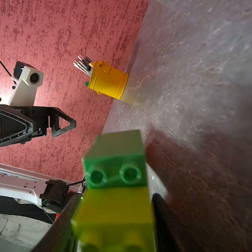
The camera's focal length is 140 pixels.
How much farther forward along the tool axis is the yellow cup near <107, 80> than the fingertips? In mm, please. 403 millimeters along the approach axis.
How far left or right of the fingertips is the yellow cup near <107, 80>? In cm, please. For the yellow cup near <107, 80>: 2.7 centimeters left.
